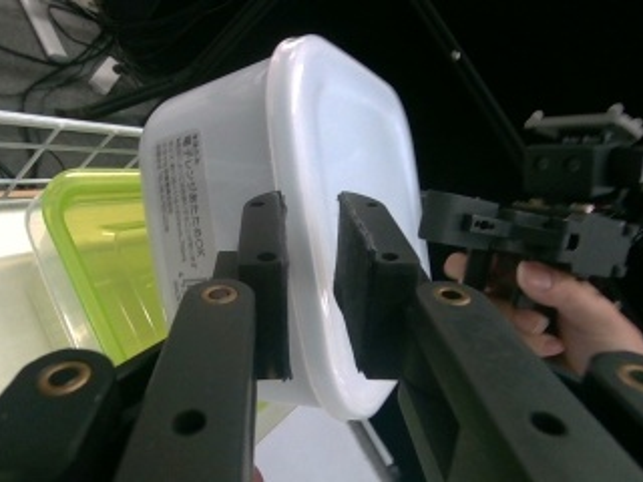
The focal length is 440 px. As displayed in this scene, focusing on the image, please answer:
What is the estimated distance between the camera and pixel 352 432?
0.628 m

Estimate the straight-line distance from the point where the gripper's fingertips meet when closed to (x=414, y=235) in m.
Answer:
0.104

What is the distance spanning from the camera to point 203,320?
0.219 ft

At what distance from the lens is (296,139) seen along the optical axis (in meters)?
0.109

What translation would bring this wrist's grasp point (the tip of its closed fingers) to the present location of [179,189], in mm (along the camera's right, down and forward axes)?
(-48, -24, 32)

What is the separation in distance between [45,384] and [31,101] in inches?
61.06

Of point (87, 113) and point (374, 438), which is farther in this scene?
point (87, 113)

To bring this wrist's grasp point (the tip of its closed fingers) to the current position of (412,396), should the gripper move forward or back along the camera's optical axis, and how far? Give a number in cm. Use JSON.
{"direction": "back", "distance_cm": 3.5}

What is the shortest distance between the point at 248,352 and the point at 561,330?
258 mm

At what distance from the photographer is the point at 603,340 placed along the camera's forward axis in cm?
26.1

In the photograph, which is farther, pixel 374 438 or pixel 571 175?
pixel 374 438

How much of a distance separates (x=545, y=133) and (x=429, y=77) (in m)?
0.940

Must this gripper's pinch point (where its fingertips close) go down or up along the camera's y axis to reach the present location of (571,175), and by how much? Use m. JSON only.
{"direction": "up", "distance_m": 0.044}

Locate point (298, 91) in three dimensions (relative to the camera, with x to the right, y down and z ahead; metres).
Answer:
(-0.006, -0.039, 0.113)

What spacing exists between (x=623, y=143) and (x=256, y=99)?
0.233m

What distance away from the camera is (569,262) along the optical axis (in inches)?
8.82

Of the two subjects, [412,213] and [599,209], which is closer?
[412,213]

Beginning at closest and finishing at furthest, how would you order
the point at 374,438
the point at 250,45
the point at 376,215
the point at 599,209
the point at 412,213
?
the point at 376,215 < the point at 412,213 < the point at 599,209 < the point at 374,438 < the point at 250,45

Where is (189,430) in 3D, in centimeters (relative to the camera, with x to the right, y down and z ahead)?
(-1.6, 2.3, 5.1)

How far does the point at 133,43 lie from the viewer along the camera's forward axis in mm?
1505

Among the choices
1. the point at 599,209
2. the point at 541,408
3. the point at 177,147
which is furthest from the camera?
the point at 599,209

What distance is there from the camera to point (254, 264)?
8.1cm

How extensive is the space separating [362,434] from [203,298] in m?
0.641

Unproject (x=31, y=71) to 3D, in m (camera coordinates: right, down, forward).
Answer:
(-0.942, -0.553, 1.317)

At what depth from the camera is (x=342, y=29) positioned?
121.9 centimetres

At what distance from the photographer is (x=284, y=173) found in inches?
4.35

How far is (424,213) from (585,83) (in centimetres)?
103.4
